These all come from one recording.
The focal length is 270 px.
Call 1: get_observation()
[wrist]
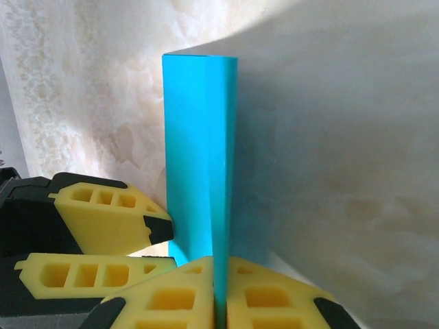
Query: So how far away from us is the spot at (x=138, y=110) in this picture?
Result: 15.6 cm
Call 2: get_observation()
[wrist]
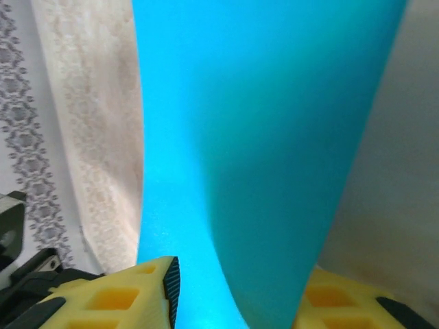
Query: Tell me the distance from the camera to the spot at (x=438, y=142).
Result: 6.1 cm
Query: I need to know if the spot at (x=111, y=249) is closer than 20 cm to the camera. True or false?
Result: false
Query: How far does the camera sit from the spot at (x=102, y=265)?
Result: 54.6 cm
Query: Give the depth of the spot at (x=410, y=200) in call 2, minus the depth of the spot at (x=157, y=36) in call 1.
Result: -5.8 cm
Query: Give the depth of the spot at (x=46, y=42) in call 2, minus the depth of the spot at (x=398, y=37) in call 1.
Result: 43.6 cm
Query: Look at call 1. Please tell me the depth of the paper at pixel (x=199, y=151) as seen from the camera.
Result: 11.0 cm
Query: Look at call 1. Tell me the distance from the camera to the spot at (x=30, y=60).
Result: 34.0 cm
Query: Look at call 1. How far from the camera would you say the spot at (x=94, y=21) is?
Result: 17.4 cm
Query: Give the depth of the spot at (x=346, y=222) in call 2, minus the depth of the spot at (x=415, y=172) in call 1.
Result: 2.2 cm
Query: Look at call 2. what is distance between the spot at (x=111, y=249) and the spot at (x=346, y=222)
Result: 41.6 cm
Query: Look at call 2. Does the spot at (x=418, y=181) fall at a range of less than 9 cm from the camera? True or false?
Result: true
